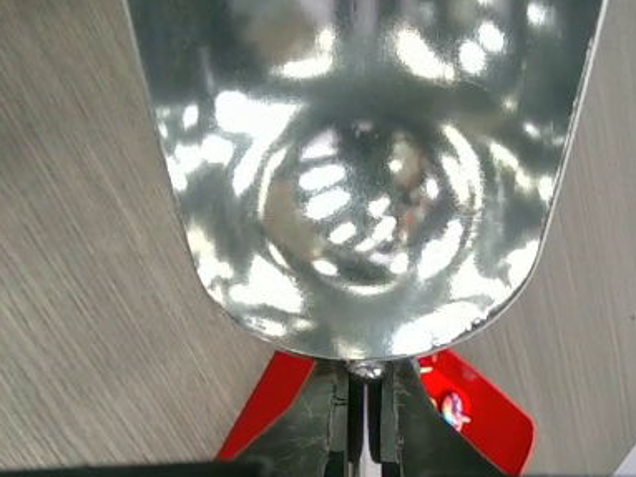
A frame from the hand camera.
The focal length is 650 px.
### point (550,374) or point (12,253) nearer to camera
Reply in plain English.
Of the two, point (550,374) and point (12,253), the one nearest the camera is point (12,253).

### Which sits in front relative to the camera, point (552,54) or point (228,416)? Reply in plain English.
Comparing point (552,54) with point (228,416), the nearer to the camera is point (552,54).

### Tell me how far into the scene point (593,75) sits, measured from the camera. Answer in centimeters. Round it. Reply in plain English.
The depth of point (593,75) is 50 centimeters.

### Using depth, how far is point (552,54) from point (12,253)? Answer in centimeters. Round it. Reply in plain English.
A string stretched from point (552,54) to point (12,253) would measure 23 centimeters.

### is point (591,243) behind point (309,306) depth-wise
Yes

